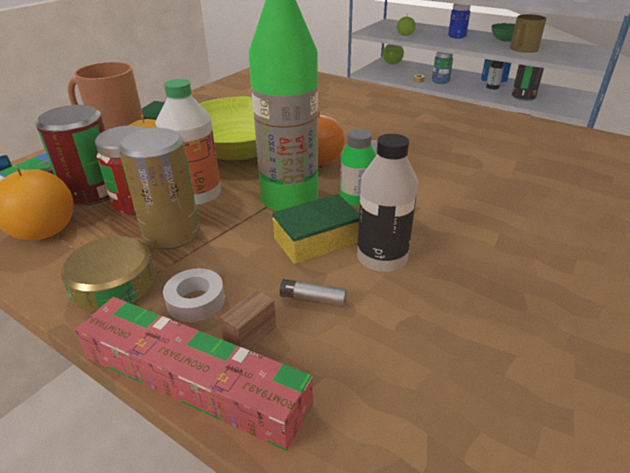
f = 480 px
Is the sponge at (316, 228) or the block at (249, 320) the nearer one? The block.
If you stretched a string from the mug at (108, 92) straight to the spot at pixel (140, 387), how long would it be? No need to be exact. 47 cm.
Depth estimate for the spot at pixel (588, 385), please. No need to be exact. 40 cm.
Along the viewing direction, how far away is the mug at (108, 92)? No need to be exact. 70 cm.
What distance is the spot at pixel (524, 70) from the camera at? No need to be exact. 145 cm.
